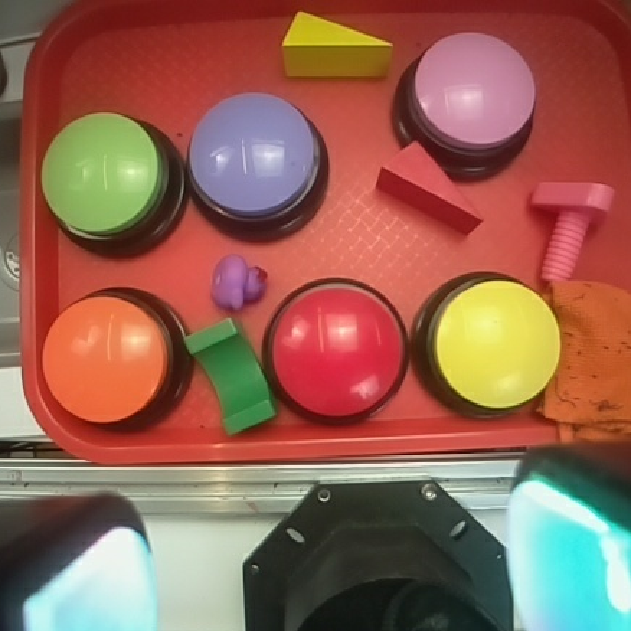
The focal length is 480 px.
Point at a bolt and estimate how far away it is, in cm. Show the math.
Location: (569, 224)
Edges: (571, 183), (571, 275)
Size in the image = 275 - 183 = 92 px
Physical size ≈ 5.9 cm
Depth = focal length * physical size / size in the image = 480 * 5.9 / 92 = 30.8 cm
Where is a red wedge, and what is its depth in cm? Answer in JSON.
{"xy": [427, 183], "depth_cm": 29.6}
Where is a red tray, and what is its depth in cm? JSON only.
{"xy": [330, 440], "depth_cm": 30.0}
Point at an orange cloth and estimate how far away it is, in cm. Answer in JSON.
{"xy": [618, 360], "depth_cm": 29.2}
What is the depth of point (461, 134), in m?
0.280
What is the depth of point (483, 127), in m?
0.279
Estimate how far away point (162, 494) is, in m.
0.311
